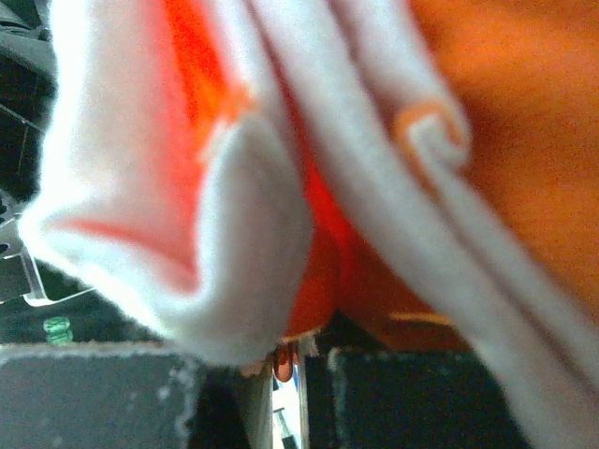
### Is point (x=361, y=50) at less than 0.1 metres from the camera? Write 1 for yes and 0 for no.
1

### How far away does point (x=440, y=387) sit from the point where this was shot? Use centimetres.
3.3 centimetres.

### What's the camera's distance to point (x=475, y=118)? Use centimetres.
7.7 centimetres.

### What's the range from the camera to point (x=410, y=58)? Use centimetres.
7.7 centimetres.

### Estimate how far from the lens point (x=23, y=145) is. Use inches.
6.4 inches.

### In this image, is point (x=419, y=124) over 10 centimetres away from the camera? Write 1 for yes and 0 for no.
0

